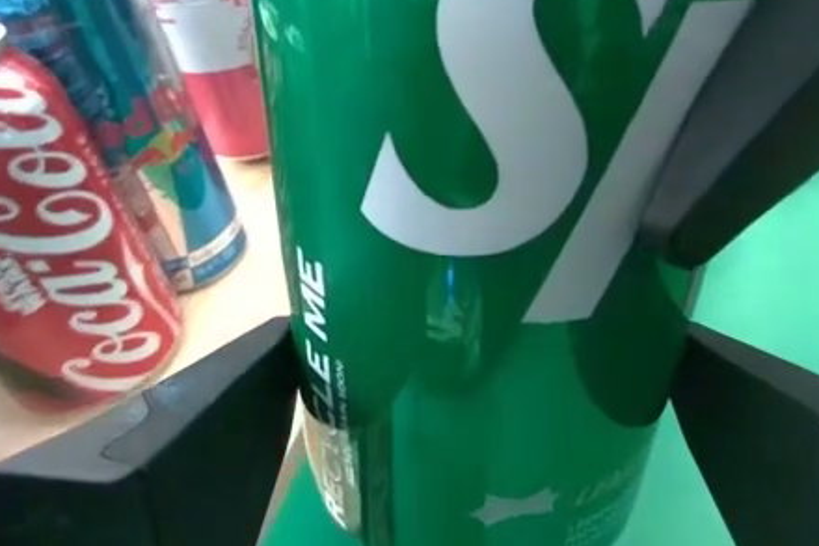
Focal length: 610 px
[INFO] Wrist-cam up/down from the tool axis toward the green can at (479, 217): up
